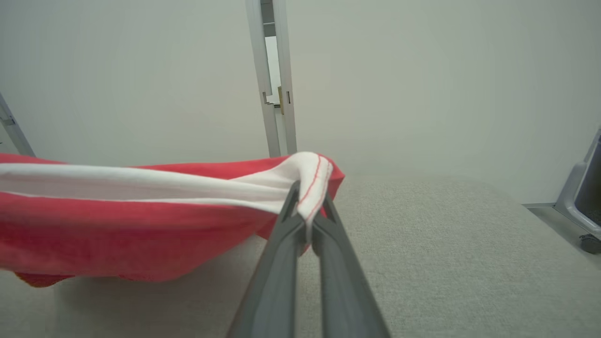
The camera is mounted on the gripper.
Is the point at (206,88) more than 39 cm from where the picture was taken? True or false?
true
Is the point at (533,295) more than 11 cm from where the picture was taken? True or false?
true
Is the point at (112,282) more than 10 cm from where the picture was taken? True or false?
true
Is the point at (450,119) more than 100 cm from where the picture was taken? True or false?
false
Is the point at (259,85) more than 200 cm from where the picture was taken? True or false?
false
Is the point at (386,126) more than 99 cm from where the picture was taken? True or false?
false
